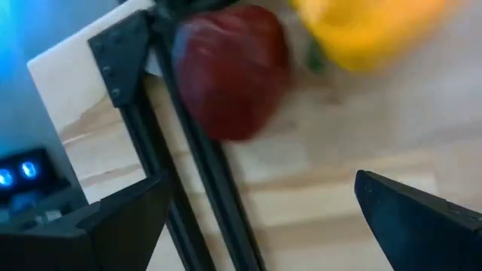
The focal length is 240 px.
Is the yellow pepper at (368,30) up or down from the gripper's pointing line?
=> Up
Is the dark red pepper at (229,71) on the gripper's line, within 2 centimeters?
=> No
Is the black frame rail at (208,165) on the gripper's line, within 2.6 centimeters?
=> No
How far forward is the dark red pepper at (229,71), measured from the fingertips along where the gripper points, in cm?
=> 4.7 centimeters
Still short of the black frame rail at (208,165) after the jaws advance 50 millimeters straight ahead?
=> Yes
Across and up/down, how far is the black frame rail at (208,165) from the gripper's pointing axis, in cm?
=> Left: 4.0 centimeters, then down: 3.9 centimeters
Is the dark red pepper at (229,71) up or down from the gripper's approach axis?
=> Up
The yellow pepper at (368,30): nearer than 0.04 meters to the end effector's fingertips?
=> No
